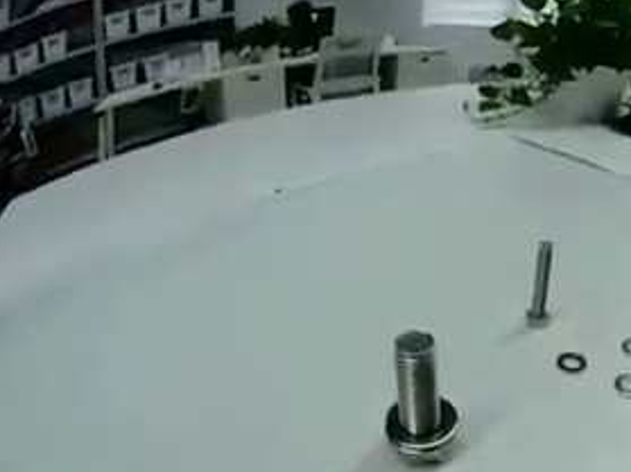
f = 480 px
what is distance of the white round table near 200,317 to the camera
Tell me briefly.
Close to 37.2 centimeters.
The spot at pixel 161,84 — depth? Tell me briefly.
That's 289.8 centimeters.
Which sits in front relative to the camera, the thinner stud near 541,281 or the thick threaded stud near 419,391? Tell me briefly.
The thick threaded stud is closer.
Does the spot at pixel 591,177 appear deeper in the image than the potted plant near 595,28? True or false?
false
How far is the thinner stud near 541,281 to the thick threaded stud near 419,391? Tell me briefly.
Around 13.8 centimeters, point to point.
